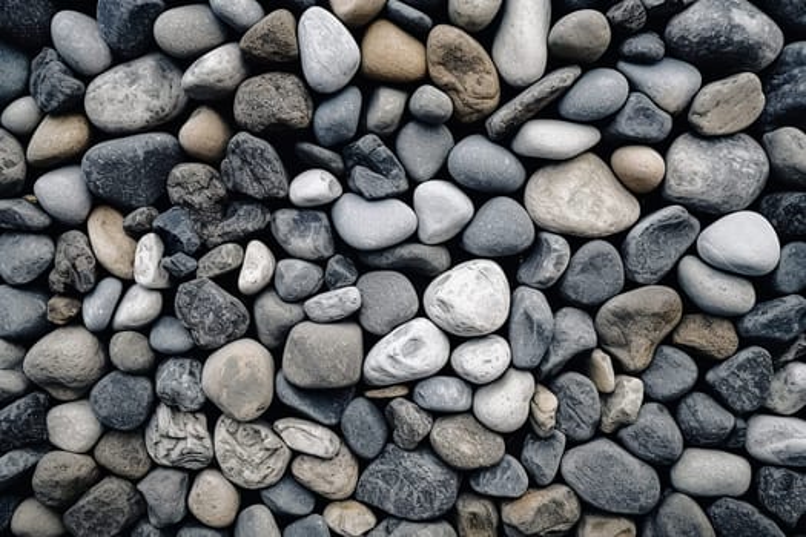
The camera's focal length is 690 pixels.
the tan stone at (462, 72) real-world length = 5.7 cm
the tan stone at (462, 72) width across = 3.3 cm
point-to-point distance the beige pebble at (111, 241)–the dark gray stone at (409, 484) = 22.5 cm
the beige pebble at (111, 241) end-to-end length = 4.5 cm
